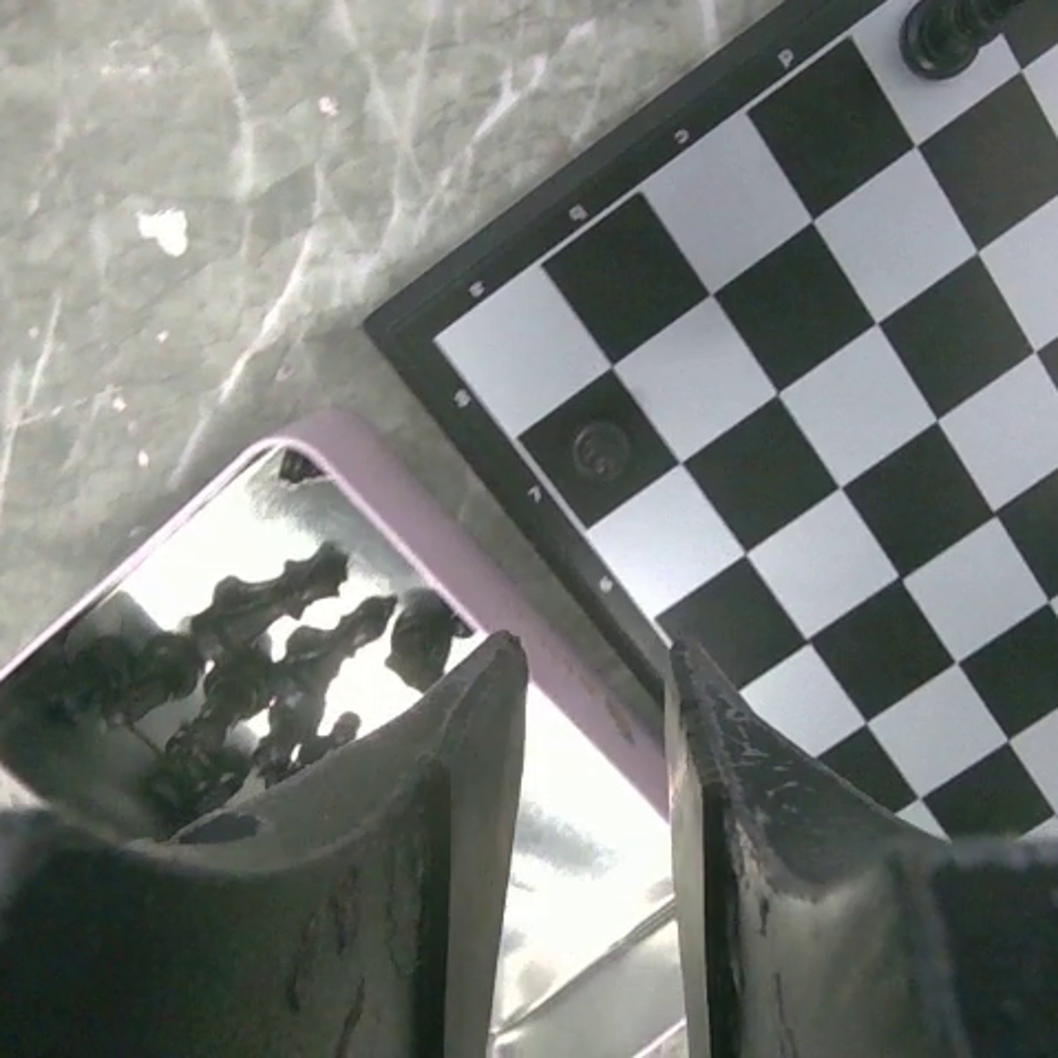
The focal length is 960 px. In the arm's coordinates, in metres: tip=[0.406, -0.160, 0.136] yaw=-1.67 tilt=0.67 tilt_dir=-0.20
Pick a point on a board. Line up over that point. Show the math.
Board: at (1003, 389)
Where the gripper would land: (579, 505)
Offset right in the picture ≈ 0.114 m
Offset up in the picture ≈ 0.032 m
Picture right, in the arm's axes = (cos(yaw), sin(yaw)) = (cos(-1.67), sin(-1.67)) = (-0.099, -0.995)
Picture up, in the arm's axes = (-sin(yaw), cos(yaw)) = (0.995, -0.099)
Move = offset right · picture right + offset up · picture up = 0.114 · (-0.099, -0.995) + 0.032 · (0.995, -0.099) = (0.021, -0.117) m
Target = tip + move = (0.406, -0.160) + (0.021, -0.117) = (0.427, -0.277) m
Length of the move = √(0.021² + (-0.117)²) = 0.119 m
Lined up before the move (within 0.02 m)? 0.119 ≥ 0.02, so no
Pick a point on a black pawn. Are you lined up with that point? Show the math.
Black pawn: at (937, 40)
Where the gripper would land: (579, 505)
Offset right in the picture ≈ 0.085 m
Offset up in the picture ≈ 0.116 m
Picture right, in the arm's axes = (cos(yaw), sin(yaw)) = (cos(-1.67), sin(-1.67)) = (-0.099, -0.995)
Picture up, in the arm's axes = (-sin(yaw), cos(yaw)) = (0.995, -0.099)
Move = offset right · picture right + offset up · picture up = 0.085 · (-0.099, -0.995) + 0.116 · (0.995, -0.099) = (0.107, -0.096) m
Target = tip + move = (0.406, -0.160) + (0.107, -0.096) = (0.513, -0.256) m
Length of the move = √(0.107² + (-0.096)²) = 0.144 m
Lined up (within 0.02 m)? 0.144 ≥ 0.02, so no
